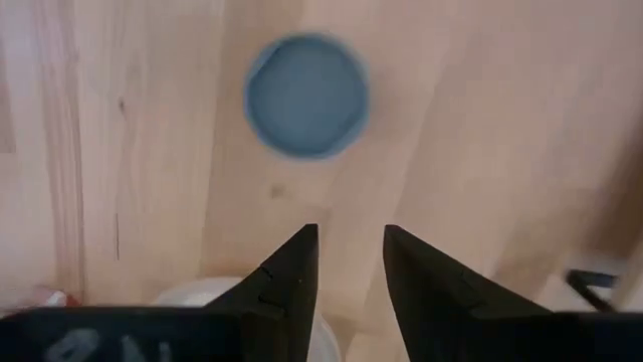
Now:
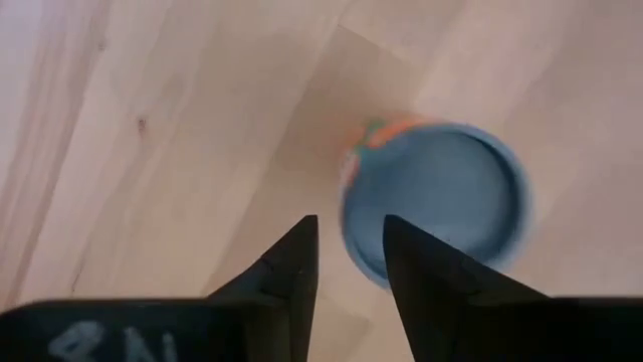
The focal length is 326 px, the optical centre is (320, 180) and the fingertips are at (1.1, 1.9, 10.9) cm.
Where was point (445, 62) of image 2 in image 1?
out of view
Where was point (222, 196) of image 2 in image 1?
[193, 143]
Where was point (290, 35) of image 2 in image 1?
[197, 13]
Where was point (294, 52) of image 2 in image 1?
[205, 24]
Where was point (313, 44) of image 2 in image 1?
[215, 14]
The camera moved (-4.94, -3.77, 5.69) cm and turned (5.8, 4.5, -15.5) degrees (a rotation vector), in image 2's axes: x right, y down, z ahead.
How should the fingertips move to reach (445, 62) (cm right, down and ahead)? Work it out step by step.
In image 1: out of view, so can't triangulate
Depth: about 15.0 cm
Right of the camera = (x - centre x) * depth / focal length = (445 - 320) * 15.0 / 326 = 5.8 cm
Down from the camera = (y - centre y) * depth / focal length = (62 - 180) * 15.0 / 326 = -5.4 cm
From the fingertips = (right, down, depth) - fingertips = (5.8, -5.4, 15.0) - (1.1, 1.9, 10.9) = (4.7, -7.3, 4.1) cm
Between the fingers? no
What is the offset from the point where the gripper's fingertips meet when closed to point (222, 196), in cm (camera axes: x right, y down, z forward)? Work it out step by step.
In image 1: (193, 143)
Lens distortion: small
With the camera's turn undone = (193, 143) rotated by (-5.8, -4.5, 15.5) degrees = (175, 138)
Shift in y = 138 - 196 = -58 px
Pixels from centre = 138 - 180 = -42 px
Depth = (focal length * move down - pixels from centre * move ahead) / shift = (326 * (-3.77) - (-42) * 5.69) / (-58) = (-1229.02 - (-238.98)) / (-58) = -990.04 / (-58) = 17.1 cm
Right of the camera = (x - centre x) * depth / focal length = (222 - 320) * 17.1 / 326 = -5.1 cm
Down from the camera = (y - centre y) * depth / focal length = (196 - 180) * 17.1 / 326 = 0.8 cm
From the fingertips = (right, down, depth) - fingertips = (-5.1, 0.8, 17.1) - (1.1, 1.9, 10.9) = (-6.2, -1.1, 6.2) cm
Between the fingers? no
